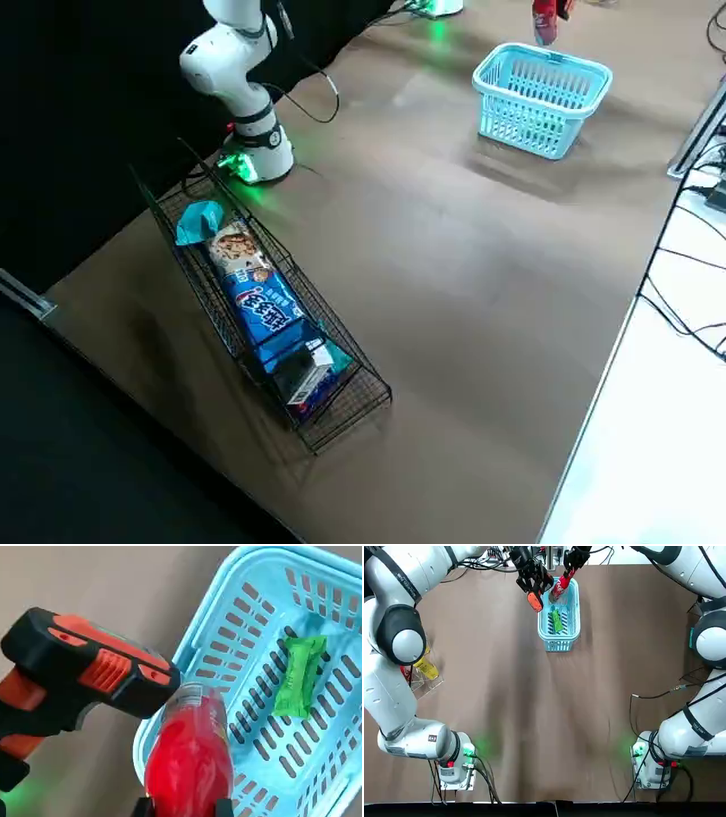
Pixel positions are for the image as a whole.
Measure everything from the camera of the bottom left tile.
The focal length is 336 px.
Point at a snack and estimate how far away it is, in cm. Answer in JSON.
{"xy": [297, 675], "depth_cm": 46.1}
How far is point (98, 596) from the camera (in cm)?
65.3
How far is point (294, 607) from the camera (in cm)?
48.9
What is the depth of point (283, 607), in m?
0.492
